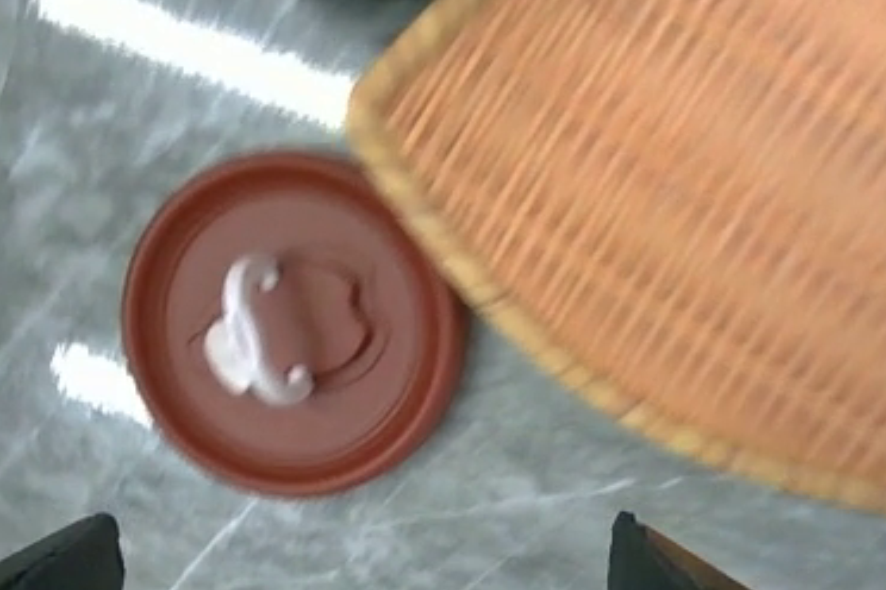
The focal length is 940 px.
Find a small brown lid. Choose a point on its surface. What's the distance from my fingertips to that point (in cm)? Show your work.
Where the fingertips would meet: at (357, 539), depth ≈ 14.9 cm
Small brown lid: at (291, 327), depth ≈ 30.2 cm
Forward = object depth − fingertip depth = 30.2 − 14.9 = 15.3 cm
Right of the fingertips ≈ -2.7 cm
Down from the fingertips ≈ -5.0 cm
Distance = √(forward² + right² + down²) = √(15.3² + (-2.7)² + (-5.0)²) = 16.3 cm
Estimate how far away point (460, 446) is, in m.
0.317
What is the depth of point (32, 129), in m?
0.328
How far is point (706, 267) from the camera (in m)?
0.286
